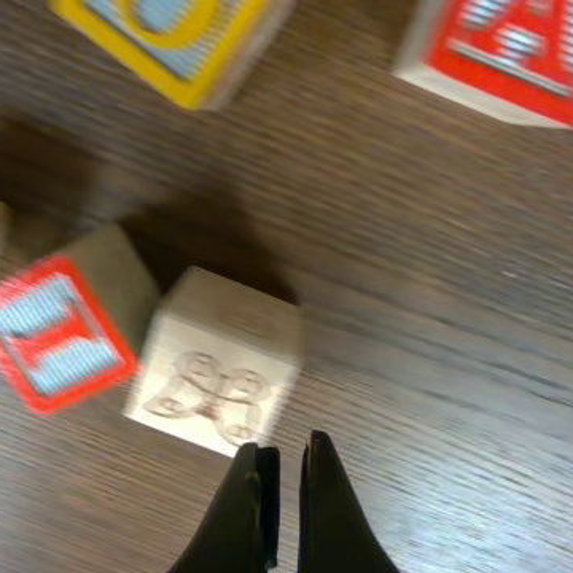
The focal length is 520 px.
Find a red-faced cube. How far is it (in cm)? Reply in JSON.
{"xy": [59, 320], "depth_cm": 10.8}
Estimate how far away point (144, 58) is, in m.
0.09
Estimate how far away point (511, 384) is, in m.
0.14
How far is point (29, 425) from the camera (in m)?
0.15
